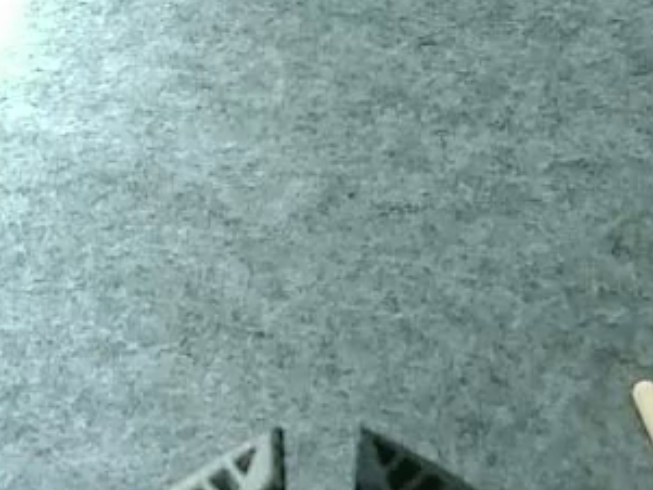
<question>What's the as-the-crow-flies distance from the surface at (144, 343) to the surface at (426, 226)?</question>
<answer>7.2 centimetres.</answer>
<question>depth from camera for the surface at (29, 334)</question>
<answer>22.5 centimetres.</answer>
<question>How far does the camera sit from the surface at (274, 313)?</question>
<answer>22.4 centimetres.</answer>
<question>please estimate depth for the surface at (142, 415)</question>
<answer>21.1 centimetres.</answer>
